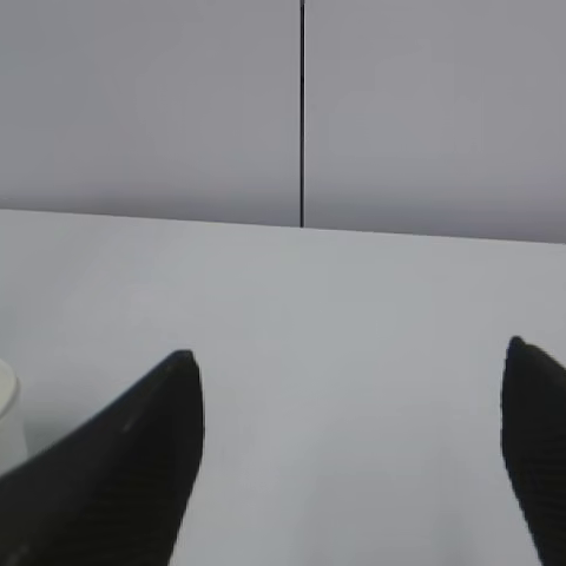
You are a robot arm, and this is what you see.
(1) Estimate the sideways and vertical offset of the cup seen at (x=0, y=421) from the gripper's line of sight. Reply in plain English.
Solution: I'd say 18.0 cm left and 12.7 cm down.
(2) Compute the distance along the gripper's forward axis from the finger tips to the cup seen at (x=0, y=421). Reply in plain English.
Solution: 14.5 cm ahead.
